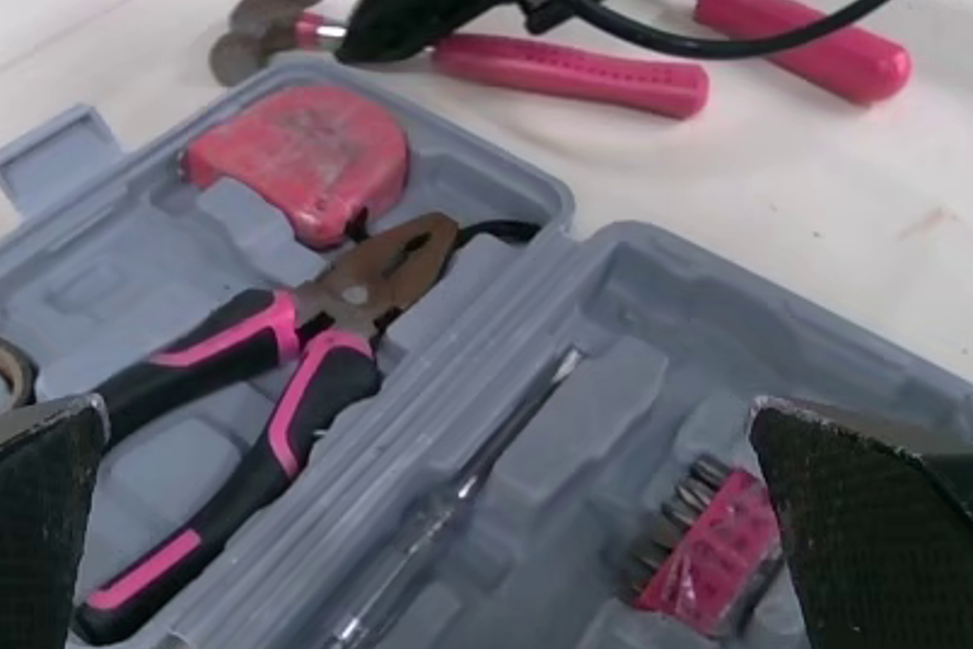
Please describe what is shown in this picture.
The picture shows an open grey plastic tool case on a pale surface, holding pliers, a tape measure, a thin screwdriver and a set of bits, with a hammer lying behind it.
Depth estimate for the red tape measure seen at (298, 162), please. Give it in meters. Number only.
0.293
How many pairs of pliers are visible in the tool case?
There is one pair of pliers visible.
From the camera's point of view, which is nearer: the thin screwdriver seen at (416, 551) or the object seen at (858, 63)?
thin screwdriver
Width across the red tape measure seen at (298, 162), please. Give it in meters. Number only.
0.059
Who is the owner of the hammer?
The owner of the hammer cannot be determined from the photo.
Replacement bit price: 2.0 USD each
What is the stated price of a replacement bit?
2.0 USD each.
